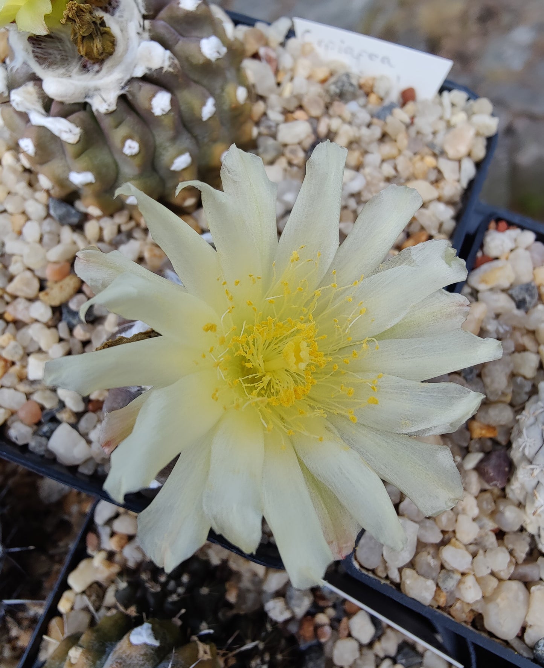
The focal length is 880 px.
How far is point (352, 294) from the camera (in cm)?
9.8
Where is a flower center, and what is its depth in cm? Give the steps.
Position in the image: (291, 351)
Edge pixels: (208, 323), (375, 389)
Size in the image = √((375 - 208)² + (389 - 323)²) = 180 px
Physical size ≈ 2.0 cm
Distance from the camera = focal length × physical size / size in the image = 880 × 2.0 / 180 = 9.8 cm
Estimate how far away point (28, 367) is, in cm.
12.7
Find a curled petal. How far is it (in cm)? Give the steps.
Position in the image: (292, 514)
Edge pixels: (270, 433), (312, 585)
Size in the image = √((312 - 270)² + (585 - 433)²) = 158 px
Physical size ≈ 1.6 cm
Distance from the camera = focal length × physical size / size in the image = 880 × 1.6 / 158 = 8.9 cm
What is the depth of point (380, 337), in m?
0.099
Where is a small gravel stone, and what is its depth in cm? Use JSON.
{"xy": [506, 609], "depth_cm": 11.4}
